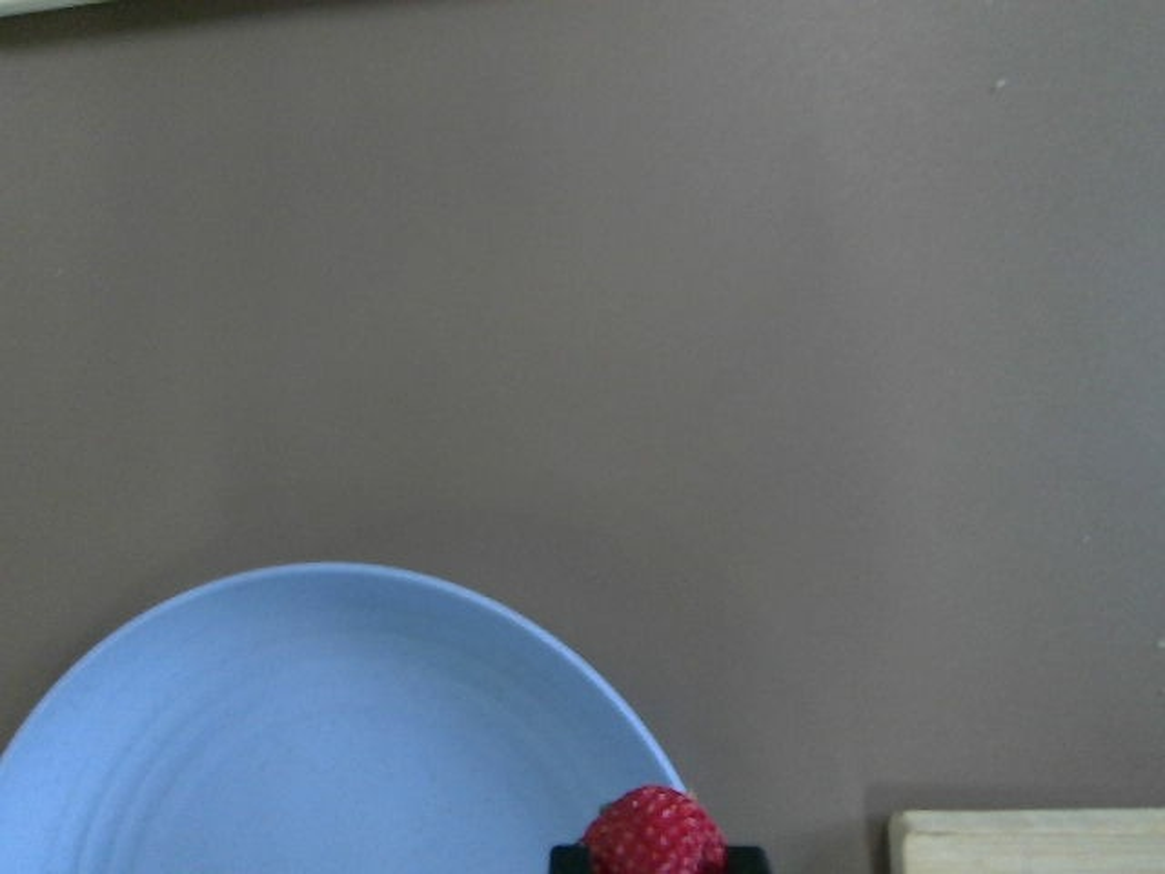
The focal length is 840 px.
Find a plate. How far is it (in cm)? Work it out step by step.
Position in the image: (328, 731)
Edges: (28, 719), (639, 719)
Apparent size = 639 - 28 = 611 px
True size ≈ 17.7 cm
Depth = focal length · true size / apparent size = 840 · 17.7 / 611 = 24.3 cm
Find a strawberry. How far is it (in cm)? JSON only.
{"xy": [652, 833], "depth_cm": 14.3}
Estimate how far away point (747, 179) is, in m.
0.273
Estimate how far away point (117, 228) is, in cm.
29.7
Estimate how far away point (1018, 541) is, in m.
0.249
